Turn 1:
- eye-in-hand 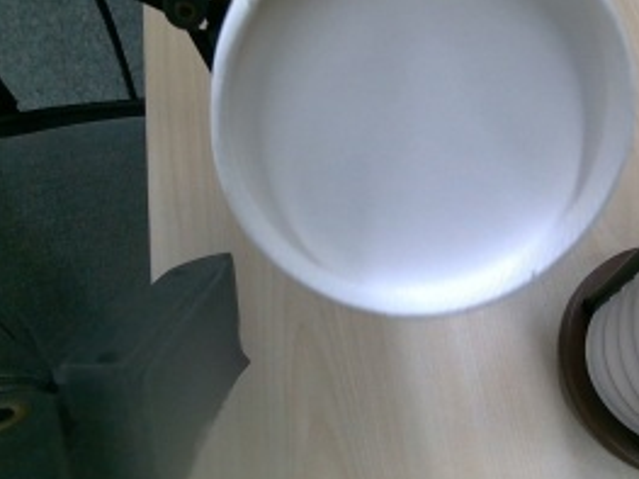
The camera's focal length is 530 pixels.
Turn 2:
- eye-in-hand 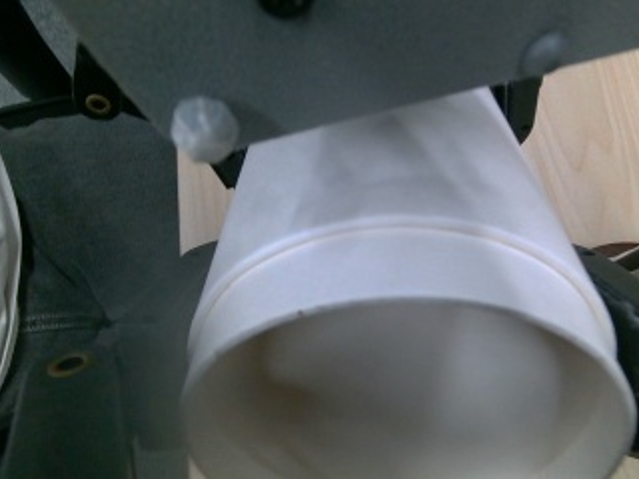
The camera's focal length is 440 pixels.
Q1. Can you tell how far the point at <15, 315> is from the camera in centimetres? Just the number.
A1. 32.7

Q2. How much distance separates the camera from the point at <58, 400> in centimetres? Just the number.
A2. 5.7

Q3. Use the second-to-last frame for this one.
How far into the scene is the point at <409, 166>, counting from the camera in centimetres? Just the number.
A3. 13.0

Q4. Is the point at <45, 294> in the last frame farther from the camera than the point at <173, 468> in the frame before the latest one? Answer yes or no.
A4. yes

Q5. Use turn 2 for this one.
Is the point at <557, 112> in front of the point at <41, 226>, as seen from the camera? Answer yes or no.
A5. yes

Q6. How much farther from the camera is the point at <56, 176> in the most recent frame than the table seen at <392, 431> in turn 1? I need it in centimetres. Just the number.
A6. 12.6

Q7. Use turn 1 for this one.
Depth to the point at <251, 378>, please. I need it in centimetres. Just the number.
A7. 25.2

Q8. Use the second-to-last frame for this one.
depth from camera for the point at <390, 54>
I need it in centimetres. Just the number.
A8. 12.7

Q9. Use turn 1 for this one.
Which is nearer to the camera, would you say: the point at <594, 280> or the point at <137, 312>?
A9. point at <137, 312>

